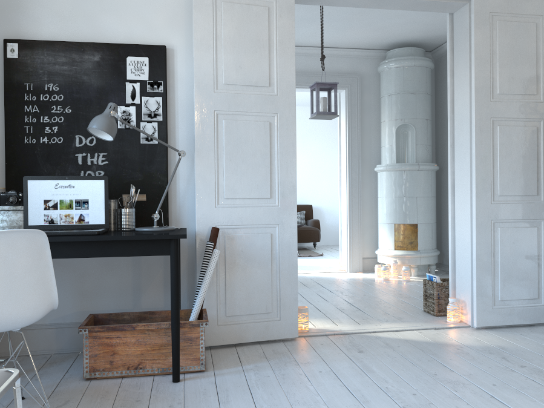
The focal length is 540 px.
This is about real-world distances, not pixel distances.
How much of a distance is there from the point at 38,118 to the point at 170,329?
1.52 m

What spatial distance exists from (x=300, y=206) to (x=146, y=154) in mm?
7275

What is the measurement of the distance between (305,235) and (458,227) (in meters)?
5.87

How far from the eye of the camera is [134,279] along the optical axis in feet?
11.3

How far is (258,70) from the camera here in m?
3.44

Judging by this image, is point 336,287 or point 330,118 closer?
point 330,118

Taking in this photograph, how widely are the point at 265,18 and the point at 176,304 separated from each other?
1.90m

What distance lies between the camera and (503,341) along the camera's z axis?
3424 mm

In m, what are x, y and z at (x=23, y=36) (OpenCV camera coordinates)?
(-1.52, -1.03, 3.32)

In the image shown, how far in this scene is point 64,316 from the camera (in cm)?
337

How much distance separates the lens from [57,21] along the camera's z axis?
3.35 meters

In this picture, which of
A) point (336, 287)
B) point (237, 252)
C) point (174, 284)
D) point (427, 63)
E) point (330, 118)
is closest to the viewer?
point (174, 284)

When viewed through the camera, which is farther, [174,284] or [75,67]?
[75,67]

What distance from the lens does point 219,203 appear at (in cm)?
337

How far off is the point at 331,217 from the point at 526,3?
7319 millimetres

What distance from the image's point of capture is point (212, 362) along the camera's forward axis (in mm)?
3077

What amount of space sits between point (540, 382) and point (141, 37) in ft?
9.91

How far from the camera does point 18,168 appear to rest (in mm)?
3266

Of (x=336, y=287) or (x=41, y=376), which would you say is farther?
(x=336, y=287)

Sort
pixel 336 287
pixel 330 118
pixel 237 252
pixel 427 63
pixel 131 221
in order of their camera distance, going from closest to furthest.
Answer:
pixel 131 221 < pixel 237 252 < pixel 330 118 < pixel 336 287 < pixel 427 63

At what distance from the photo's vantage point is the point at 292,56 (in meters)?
3.51

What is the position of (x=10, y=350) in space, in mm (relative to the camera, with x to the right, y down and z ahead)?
(-1140, 638, 2373)

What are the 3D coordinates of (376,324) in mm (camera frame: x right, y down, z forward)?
(763, 880, 3888)
